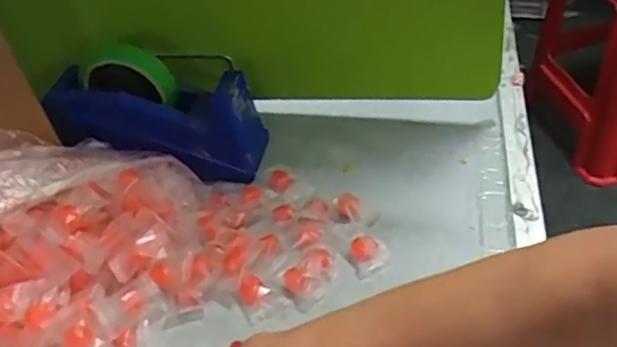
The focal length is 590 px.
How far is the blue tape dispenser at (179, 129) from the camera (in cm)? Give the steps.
Edge pixels: (50, 87), (268, 141)
True size ≈ 21.8 cm
Size in pixels = sqrt((268 - 50)^2 + (141 - 87)^2) = 225 px
Distance from the camera = focal length * true size / size in pixels = 590 * 21.8 / 225 = 57.2 cm
